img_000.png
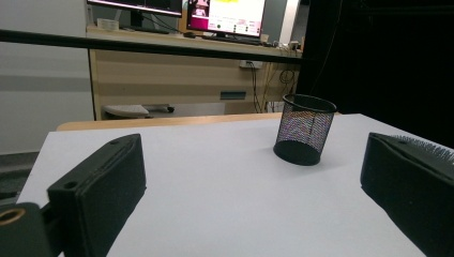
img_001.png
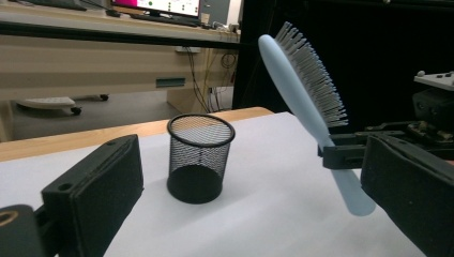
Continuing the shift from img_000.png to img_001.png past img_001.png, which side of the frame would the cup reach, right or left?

Left

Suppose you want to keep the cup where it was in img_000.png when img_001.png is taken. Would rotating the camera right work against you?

Yes

